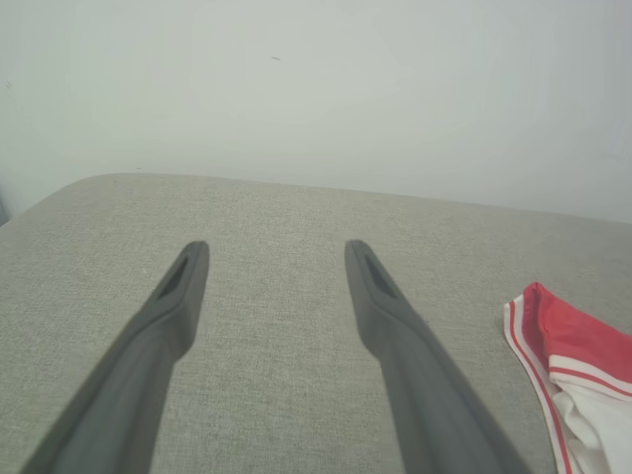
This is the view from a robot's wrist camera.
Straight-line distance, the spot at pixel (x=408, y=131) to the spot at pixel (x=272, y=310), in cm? I get 49.6 centimetres.
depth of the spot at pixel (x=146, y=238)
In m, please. Looks like 0.342 metres.
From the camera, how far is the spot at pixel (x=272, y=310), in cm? 27.8 centimetres from the camera.
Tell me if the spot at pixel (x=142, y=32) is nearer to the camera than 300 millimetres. No
